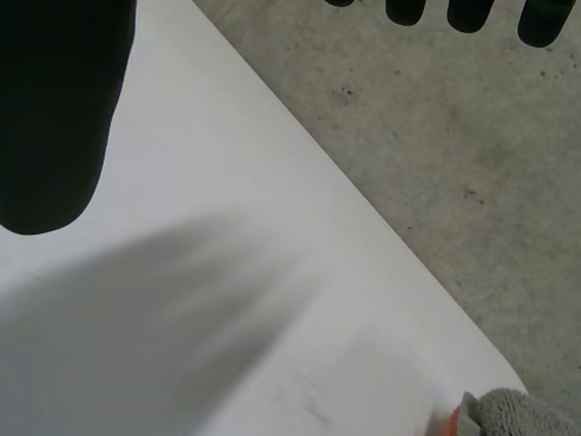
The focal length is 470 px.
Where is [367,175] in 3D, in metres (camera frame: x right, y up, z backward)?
(0.103, 0.057, -0.623)

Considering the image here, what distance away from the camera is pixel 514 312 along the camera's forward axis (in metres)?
0.590

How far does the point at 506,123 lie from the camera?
0.546 m

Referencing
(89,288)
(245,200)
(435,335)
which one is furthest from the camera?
(435,335)

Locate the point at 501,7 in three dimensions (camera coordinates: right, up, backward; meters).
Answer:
(0.248, 0.247, -0.520)

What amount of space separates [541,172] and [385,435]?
39.6 centimetres

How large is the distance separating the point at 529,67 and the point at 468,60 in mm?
70

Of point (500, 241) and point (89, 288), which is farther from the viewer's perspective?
point (500, 241)

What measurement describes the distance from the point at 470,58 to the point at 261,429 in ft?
1.607

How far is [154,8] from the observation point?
51.1 cm

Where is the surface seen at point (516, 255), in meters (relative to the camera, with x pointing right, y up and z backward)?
(0.283, -0.047, -0.575)

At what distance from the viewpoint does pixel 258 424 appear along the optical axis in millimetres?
229

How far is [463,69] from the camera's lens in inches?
21.68

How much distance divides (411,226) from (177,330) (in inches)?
17.43

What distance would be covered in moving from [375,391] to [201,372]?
146mm

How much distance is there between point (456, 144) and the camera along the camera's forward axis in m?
0.572

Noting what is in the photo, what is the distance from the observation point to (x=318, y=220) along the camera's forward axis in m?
0.450

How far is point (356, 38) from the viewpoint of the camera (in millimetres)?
590

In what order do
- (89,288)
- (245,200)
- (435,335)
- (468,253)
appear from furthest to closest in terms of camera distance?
(468,253), (435,335), (245,200), (89,288)

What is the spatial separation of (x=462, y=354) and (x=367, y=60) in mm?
371

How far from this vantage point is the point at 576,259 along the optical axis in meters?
0.549

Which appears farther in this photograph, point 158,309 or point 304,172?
point 304,172

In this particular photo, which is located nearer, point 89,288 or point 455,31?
point 89,288
